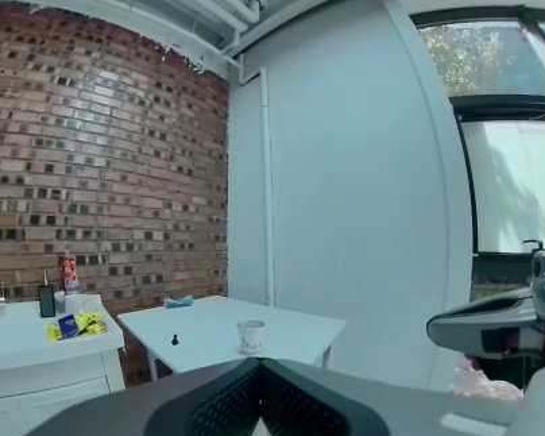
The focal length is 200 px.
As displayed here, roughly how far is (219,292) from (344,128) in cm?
125.0

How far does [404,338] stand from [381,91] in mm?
1162

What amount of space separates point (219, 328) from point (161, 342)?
0.688 ft

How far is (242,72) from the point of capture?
1.55 m

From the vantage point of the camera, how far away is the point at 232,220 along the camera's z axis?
4.667 feet

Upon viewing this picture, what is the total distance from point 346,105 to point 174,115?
1.02 metres

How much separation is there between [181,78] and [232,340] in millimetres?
1648

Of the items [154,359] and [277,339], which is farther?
[154,359]

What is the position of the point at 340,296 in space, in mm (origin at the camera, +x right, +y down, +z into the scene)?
(335, 368, 912)

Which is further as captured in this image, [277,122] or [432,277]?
[277,122]

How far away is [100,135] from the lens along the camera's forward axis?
84.0cm

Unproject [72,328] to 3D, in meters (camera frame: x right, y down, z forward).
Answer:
(-0.596, 0.299, 0.382)

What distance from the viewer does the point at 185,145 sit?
49.38 inches

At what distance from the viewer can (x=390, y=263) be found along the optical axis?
2.650 ft

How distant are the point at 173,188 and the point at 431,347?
1544 millimetres

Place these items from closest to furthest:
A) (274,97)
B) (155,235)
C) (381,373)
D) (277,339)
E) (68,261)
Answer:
(277,339) → (68,261) → (381,373) → (155,235) → (274,97)

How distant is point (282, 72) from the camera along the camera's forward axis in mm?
1305

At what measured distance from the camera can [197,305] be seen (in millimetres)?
917

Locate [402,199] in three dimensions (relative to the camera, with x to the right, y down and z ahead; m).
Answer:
(0.558, -0.097, 0.818)

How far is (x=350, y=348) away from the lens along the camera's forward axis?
0.83 metres

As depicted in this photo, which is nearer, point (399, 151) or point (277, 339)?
point (277, 339)

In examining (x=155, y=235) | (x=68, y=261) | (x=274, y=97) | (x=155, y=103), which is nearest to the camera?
(x=68, y=261)

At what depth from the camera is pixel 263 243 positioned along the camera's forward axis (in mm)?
1233
